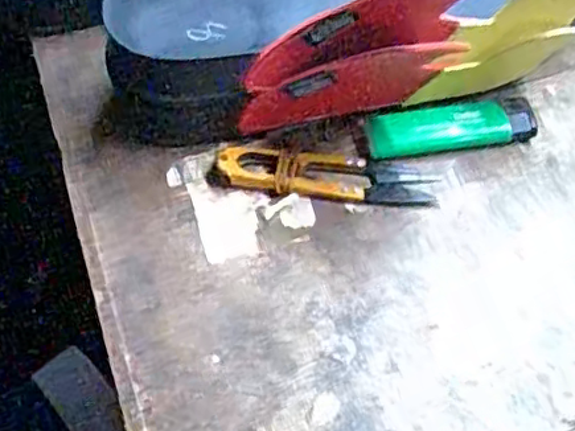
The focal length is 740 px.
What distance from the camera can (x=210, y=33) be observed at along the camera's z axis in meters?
0.345

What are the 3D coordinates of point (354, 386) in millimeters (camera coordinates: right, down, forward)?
(27, 68, 291)

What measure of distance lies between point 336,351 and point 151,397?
0.076 m

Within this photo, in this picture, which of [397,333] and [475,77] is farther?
[475,77]

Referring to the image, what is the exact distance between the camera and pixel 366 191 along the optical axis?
0.342 m

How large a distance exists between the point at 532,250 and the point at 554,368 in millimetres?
56

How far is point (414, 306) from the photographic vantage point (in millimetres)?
309

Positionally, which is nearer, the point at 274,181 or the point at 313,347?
the point at 313,347

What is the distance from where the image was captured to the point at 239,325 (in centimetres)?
30.7

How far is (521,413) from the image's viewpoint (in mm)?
283

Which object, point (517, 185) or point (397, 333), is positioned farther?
point (517, 185)

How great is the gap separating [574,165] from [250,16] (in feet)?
0.550

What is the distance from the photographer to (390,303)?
31.0 centimetres

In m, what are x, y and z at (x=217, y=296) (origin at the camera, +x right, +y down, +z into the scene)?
(-0.030, 0.035, 0.315)

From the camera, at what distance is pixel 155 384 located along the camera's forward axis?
292 millimetres

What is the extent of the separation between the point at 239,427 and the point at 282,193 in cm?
11.0

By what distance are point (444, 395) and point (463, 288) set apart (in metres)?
0.049

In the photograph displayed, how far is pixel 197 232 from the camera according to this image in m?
0.334

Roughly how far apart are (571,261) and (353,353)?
10.6 centimetres

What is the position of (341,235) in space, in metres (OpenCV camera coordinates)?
(0.024, 0.009, 0.331)

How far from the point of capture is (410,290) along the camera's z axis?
1.028 feet
